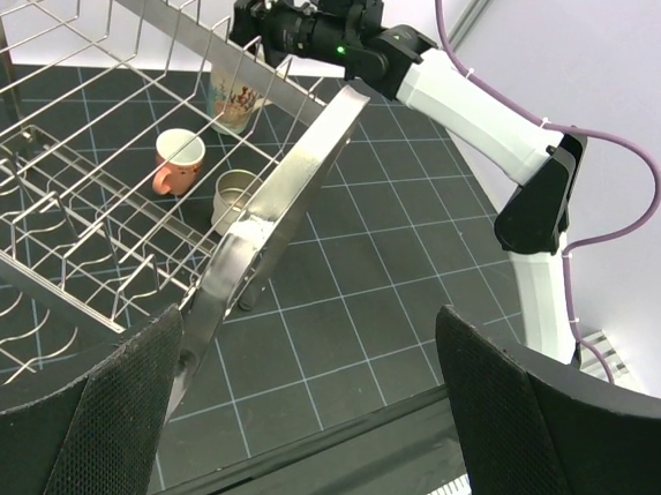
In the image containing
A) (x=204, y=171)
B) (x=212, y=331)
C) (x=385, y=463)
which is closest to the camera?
(x=212, y=331)

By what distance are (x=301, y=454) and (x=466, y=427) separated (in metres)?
0.518

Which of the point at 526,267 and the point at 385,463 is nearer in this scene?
the point at 526,267

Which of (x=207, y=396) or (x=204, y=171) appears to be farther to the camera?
(x=204, y=171)

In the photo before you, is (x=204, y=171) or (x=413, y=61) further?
(x=204, y=171)

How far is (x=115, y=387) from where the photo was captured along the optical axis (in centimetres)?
9.6

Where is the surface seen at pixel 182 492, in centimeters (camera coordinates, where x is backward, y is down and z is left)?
(-50.9, 28.3, 17.1)

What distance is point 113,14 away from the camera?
742 millimetres

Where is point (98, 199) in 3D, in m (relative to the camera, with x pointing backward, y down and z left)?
(-0.664, -0.072, 0.346)

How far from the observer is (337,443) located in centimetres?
60.6

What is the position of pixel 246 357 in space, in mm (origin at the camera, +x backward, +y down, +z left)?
(-622, 152, 117)

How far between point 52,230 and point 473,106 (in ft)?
1.820

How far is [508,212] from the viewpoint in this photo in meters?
0.528

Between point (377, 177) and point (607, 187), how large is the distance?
1.433ft

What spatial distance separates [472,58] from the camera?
1089mm

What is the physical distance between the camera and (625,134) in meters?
0.833

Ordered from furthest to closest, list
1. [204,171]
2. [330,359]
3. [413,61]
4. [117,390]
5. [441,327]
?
[204,171] > [330,359] > [413,61] > [441,327] > [117,390]

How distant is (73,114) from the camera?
72.4 cm

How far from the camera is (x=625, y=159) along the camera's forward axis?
83.9cm

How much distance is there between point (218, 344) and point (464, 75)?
0.462 meters

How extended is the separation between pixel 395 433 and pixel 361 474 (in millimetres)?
80

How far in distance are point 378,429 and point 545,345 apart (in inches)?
10.01

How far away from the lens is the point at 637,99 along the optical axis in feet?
2.653
